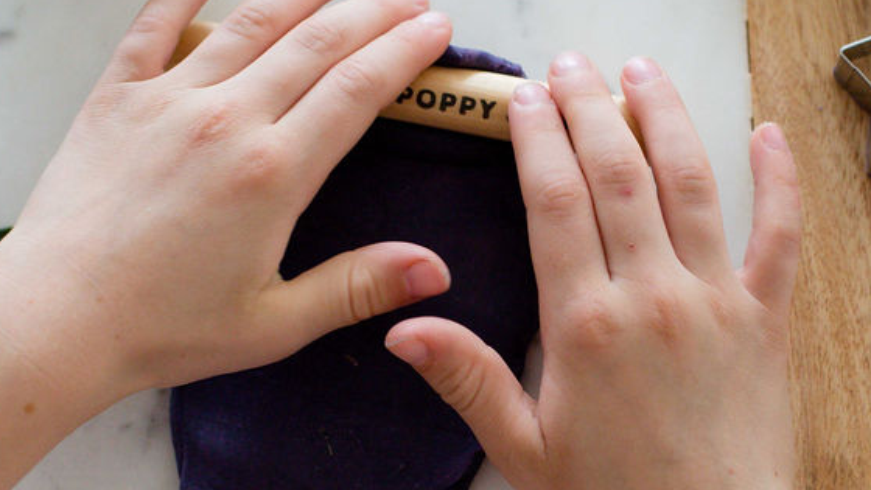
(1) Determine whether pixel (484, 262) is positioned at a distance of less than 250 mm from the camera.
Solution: no
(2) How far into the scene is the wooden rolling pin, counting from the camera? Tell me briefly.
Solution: 430 mm or so.
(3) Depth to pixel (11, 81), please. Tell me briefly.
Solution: 459 mm, roughly.
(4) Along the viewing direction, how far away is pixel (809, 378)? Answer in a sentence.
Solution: It's roughly 443 mm from the lens.
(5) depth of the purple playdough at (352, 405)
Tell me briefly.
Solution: 435 mm.
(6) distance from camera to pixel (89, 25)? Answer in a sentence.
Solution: That's 462 mm.
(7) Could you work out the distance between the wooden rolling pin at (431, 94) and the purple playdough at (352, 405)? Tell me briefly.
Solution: About 89 mm, straight-line.
